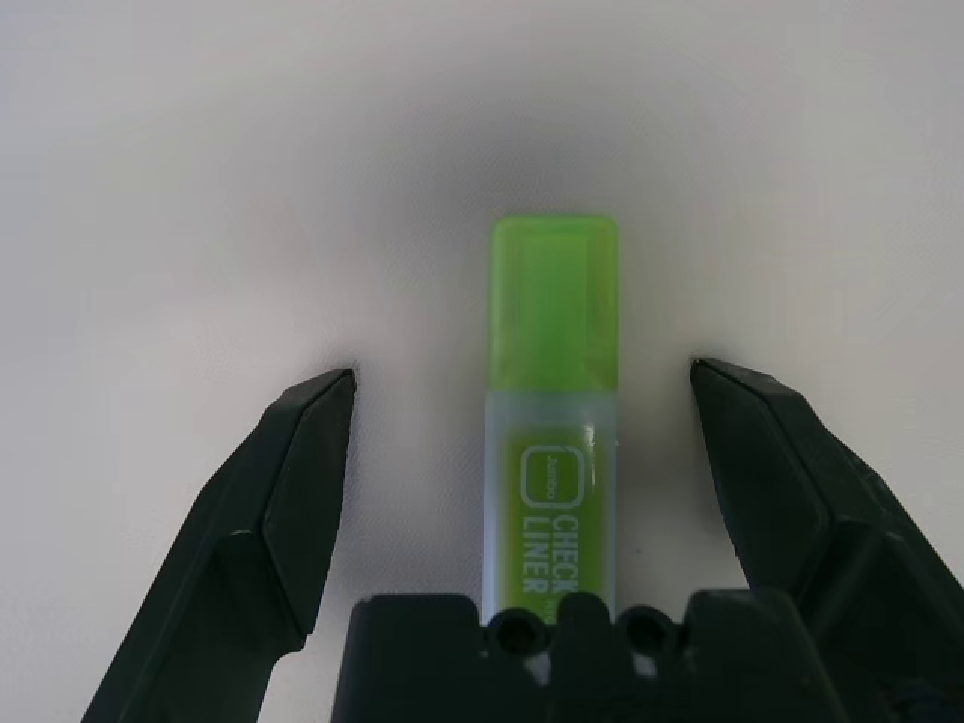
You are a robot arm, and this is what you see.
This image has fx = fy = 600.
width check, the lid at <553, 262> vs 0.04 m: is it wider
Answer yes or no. no
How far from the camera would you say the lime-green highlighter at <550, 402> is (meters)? 0.11 m, roughly.
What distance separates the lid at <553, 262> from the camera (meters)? The camera is 0.11 m from the lid at <553, 262>.
